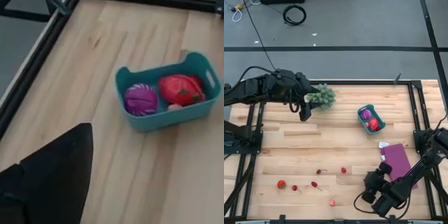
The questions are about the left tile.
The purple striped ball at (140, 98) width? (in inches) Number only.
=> 2.0
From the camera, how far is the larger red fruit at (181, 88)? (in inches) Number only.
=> 19.2
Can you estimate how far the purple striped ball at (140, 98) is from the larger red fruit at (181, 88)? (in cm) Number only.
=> 6.7
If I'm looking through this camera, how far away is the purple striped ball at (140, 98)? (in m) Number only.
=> 0.482
